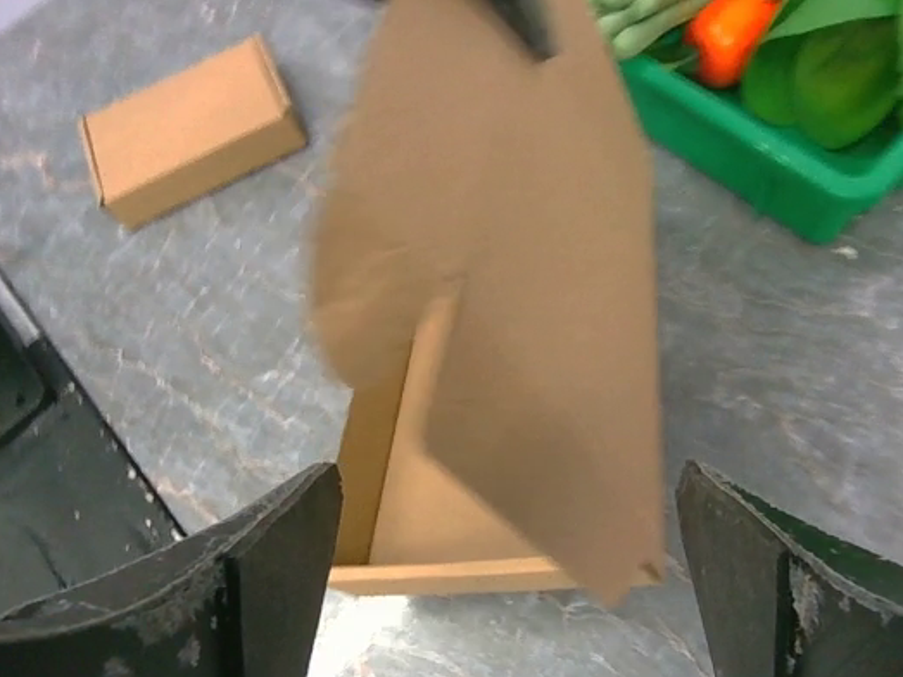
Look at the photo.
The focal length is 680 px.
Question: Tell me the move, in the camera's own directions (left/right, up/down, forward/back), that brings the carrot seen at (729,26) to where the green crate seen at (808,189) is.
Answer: 1.8 centimetres right, then 10.7 centimetres down, then 5.8 centimetres back

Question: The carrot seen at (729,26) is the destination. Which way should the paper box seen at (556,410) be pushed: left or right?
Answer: right

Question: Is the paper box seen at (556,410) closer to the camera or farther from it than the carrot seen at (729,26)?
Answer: closer

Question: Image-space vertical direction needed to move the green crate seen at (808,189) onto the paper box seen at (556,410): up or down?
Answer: down

